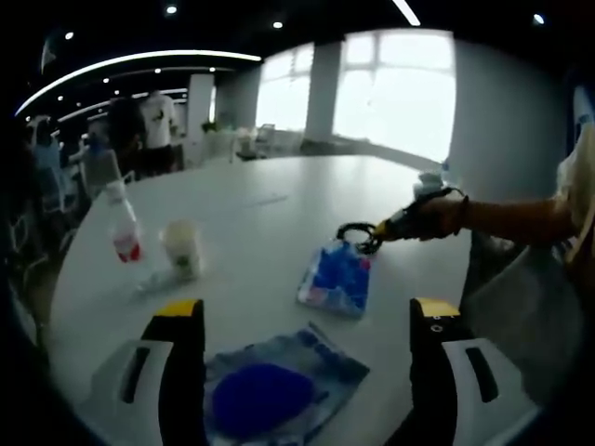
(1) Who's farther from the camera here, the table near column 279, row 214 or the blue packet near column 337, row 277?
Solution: The table.
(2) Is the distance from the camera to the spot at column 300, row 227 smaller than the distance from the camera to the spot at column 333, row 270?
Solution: No.
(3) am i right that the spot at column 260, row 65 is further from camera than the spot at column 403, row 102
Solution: Yes.
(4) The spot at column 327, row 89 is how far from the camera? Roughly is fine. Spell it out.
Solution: Two hundred fifty-nine centimetres.
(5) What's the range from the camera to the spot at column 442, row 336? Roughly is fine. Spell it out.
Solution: Six centimetres.
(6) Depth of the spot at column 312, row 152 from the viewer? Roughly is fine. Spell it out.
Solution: Two hundred sixty-two centimetres.
